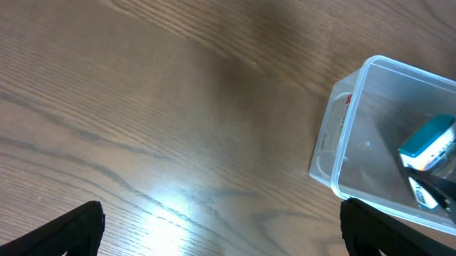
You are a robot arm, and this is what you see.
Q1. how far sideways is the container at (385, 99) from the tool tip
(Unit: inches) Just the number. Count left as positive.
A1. -10.4

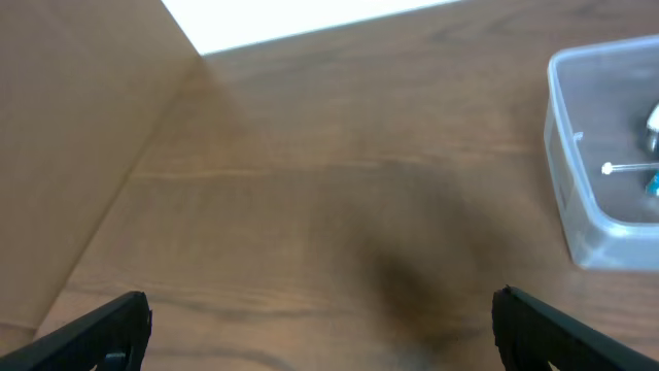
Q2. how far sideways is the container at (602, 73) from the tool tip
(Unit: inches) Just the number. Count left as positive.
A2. -10.2

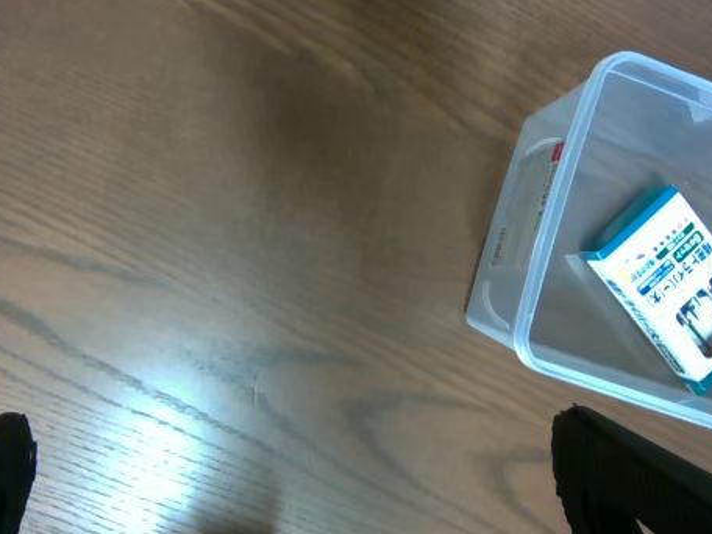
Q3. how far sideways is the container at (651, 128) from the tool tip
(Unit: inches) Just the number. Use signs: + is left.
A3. -10.1

